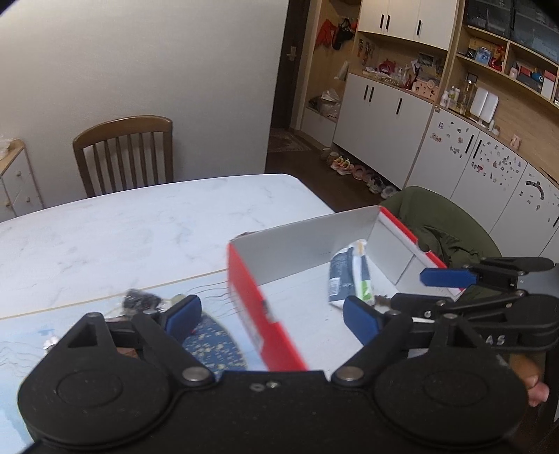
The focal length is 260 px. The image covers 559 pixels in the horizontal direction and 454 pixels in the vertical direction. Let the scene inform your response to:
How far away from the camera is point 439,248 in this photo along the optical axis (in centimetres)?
66.3

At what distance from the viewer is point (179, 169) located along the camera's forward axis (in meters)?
1.229

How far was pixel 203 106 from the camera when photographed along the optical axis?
107.2 cm

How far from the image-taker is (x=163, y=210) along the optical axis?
1.636 ft

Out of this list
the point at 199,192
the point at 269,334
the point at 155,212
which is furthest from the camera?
the point at 199,192

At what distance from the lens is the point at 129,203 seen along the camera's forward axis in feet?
1.640

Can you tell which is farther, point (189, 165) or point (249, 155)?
point (249, 155)

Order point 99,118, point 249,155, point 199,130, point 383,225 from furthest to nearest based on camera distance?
point 249,155, point 199,130, point 99,118, point 383,225

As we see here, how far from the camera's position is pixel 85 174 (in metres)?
0.863

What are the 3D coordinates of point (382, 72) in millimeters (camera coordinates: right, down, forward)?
(1012, -1545, 1915)

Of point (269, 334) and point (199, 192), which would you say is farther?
point (199, 192)

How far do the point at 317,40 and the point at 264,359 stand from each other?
307.0 centimetres

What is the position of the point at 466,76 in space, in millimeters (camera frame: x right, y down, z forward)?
(1475, -1236, 1287)

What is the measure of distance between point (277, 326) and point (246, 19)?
1232 millimetres

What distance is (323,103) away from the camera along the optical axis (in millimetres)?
2514

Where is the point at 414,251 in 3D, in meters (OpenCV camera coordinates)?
(0.222, 0.021, 0.370)

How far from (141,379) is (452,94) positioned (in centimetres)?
215.9

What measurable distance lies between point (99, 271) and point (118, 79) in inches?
35.66

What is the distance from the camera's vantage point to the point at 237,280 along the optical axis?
12.14 inches

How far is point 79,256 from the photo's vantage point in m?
0.374

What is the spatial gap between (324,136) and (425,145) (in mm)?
1252

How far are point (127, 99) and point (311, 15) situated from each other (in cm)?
248.4

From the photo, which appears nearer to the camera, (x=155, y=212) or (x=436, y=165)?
(x=155, y=212)
